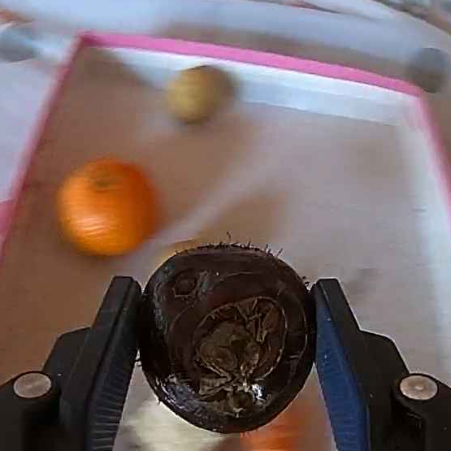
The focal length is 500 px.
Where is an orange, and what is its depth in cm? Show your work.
Position in the image: (106, 207)
Opposite edges: (62, 230), (150, 186)
Span in pixels = √((150 − 62)² + (230 − 186)²) = 98 px
True span ≈ 3.8 cm
Distance from the camera = focal length × true span ÷ span in pixels = 500 × 3.8 ÷ 98 = 19.4 cm
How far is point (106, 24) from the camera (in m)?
0.30
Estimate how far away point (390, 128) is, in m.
0.28
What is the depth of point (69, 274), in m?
0.19
